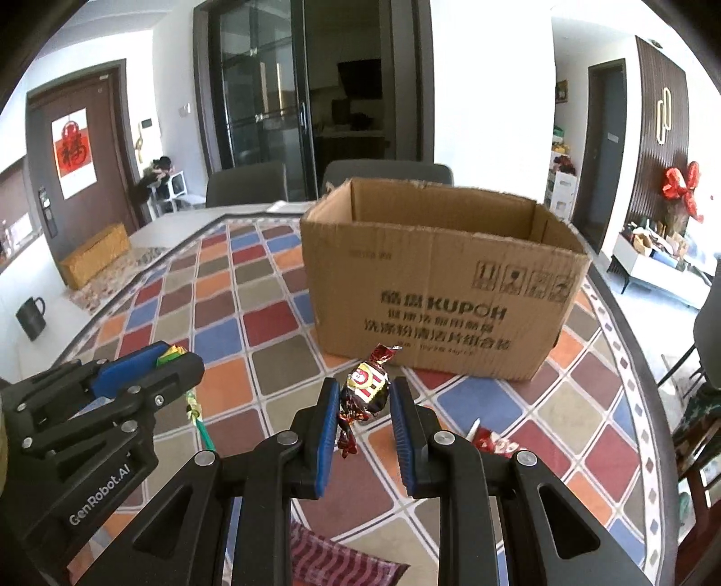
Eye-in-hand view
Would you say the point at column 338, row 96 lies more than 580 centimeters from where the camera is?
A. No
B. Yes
A.
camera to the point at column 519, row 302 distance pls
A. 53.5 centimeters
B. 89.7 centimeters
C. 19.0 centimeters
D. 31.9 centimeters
C.
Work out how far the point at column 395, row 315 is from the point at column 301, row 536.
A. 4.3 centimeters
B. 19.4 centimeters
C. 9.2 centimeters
B.
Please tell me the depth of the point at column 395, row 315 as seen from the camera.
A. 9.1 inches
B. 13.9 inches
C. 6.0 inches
A.
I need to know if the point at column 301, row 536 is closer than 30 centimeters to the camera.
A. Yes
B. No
A.
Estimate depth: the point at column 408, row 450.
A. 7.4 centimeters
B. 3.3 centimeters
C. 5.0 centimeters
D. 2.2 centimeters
A.
